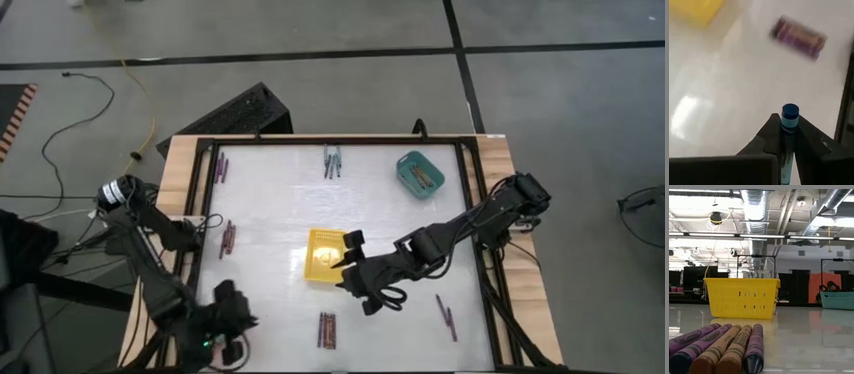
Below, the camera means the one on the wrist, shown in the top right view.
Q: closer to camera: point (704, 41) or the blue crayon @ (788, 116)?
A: The nearer one is the blue crayon @ (788, 116).
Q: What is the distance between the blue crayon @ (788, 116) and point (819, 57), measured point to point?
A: I get 24 centimetres.
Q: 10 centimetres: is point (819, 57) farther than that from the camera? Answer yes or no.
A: yes
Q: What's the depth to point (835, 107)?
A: 26 centimetres, roughly.
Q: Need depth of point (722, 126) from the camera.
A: Looks like 22 centimetres.
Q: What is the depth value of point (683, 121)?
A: It's about 21 centimetres away.
